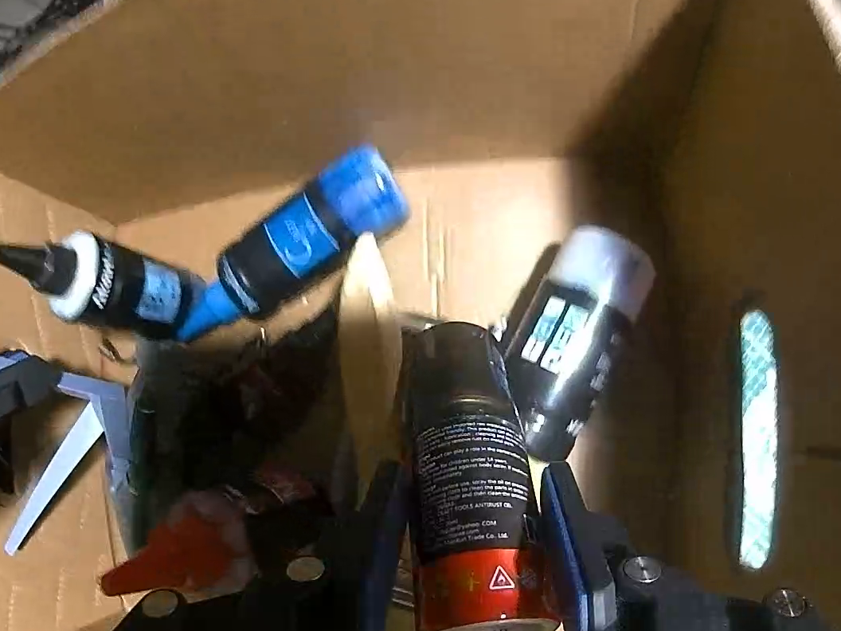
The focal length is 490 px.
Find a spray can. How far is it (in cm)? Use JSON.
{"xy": [476, 554], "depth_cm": 9.3}
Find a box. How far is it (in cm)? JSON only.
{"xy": [640, 58], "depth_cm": 13.7}
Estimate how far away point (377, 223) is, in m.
0.20
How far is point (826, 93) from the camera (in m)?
0.07
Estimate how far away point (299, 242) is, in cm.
19.2
